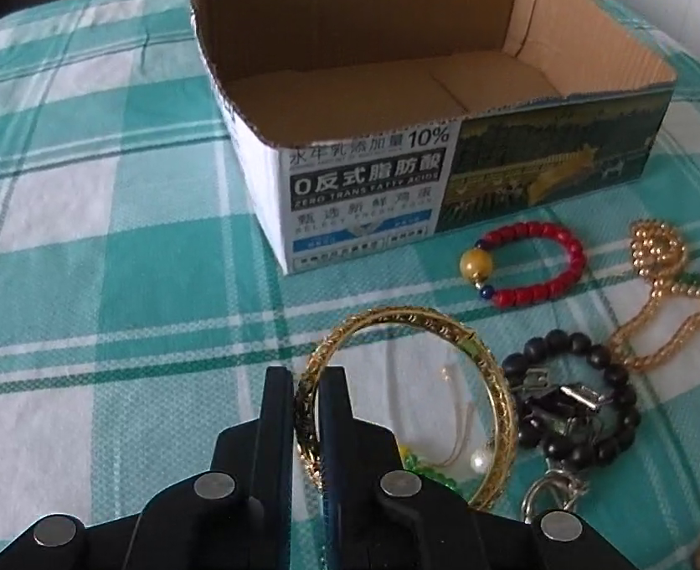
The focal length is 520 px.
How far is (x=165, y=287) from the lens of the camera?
25.8 cm

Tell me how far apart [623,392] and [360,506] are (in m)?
0.198

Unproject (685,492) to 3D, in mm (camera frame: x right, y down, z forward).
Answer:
(163, 101, 196)

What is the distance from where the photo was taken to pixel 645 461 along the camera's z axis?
20.8 cm

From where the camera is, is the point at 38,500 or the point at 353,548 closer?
the point at 353,548

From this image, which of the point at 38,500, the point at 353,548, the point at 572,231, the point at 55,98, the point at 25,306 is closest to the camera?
the point at 353,548

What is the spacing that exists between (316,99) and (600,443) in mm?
295

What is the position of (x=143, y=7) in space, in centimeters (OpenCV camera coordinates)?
(-23.6, -32.3, 50.6)

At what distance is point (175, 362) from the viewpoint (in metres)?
0.231

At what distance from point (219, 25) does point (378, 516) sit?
0.353 metres

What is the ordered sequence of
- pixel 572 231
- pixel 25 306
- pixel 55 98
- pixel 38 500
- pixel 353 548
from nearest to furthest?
1. pixel 353 548
2. pixel 38 500
3. pixel 25 306
4. pixel 572 231
5. pixel 55 98

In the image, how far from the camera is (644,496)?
0.197 meters

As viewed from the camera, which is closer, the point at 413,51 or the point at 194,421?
the point at 194,421

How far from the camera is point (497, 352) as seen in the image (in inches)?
9.65

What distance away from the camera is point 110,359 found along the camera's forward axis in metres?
0.229

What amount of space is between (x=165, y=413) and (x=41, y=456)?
6.3 cm

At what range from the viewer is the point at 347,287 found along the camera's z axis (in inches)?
10.45

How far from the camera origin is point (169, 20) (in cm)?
47.4

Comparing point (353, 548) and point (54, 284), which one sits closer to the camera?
point (353, 548)

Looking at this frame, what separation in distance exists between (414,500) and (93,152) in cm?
34.1

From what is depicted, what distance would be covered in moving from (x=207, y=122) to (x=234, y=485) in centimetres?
32.8

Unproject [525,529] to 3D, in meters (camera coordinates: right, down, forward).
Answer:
(0.028, 0.038, 0.072)

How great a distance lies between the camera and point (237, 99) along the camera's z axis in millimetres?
360
